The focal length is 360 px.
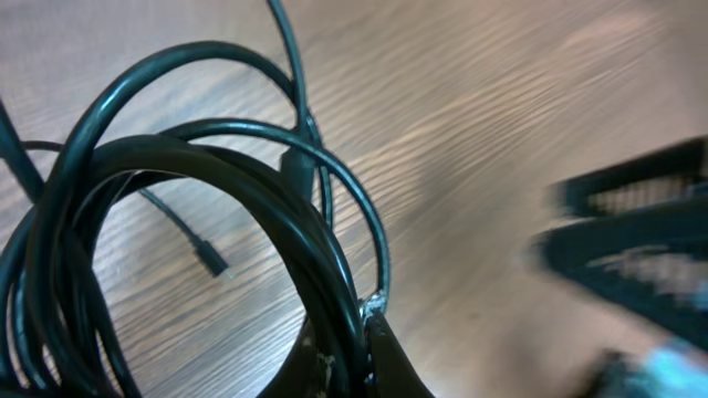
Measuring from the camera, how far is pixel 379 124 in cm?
35.7

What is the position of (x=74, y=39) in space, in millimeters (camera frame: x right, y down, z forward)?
(-208, -119, 264)

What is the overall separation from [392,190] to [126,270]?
0.233m

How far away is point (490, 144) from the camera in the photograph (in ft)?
1.345

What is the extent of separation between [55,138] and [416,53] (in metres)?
0.327

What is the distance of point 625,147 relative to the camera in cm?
50.9

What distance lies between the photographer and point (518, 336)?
40.1cm

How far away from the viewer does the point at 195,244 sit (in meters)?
0.282

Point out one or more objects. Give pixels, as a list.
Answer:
- cables (310, 260)

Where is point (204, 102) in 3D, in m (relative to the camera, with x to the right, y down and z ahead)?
(-0.124, -0.080, 0.295)

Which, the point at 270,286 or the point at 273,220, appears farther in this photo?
the point at 270,286

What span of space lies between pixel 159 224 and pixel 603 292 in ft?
0.918

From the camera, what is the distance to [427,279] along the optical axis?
0.361 meters

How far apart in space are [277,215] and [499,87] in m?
0.418

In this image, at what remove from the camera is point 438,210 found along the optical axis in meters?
0.374

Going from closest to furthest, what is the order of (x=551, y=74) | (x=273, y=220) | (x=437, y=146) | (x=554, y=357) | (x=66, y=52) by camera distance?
(x=273, y=220) < (x=66, y=52) < (x=437, y=146) < (x=554, y=357) < (x=551, y=74)

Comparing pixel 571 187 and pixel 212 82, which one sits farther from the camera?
pixel 212 82

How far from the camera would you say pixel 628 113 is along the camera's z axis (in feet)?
1.702
